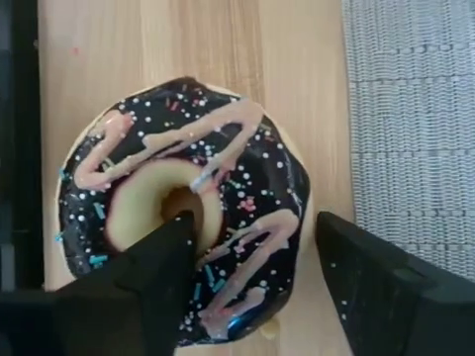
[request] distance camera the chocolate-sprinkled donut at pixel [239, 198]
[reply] 9.4cm.
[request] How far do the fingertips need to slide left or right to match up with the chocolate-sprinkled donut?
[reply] Left 0.7cm.
